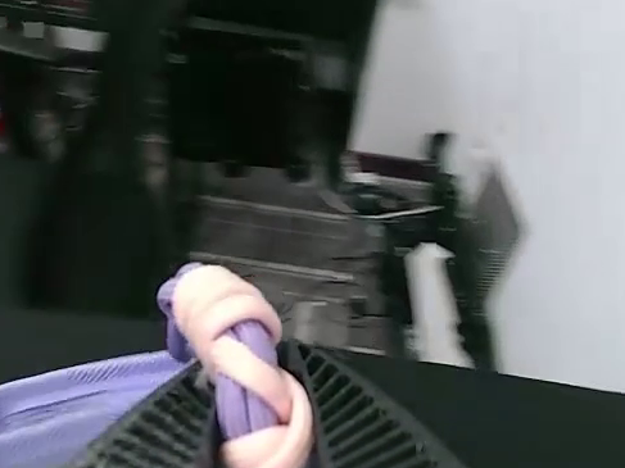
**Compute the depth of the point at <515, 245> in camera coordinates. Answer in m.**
Roughly 1.235 metres.

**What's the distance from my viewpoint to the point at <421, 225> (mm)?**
Close to 1695 millimetres.

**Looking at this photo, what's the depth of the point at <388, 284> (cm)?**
156.8 centimetres or so.

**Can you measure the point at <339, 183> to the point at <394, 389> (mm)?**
About 1532 millimetres.

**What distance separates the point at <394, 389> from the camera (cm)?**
That's 43.4 centimetres.

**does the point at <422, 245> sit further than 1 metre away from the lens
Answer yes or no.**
yes

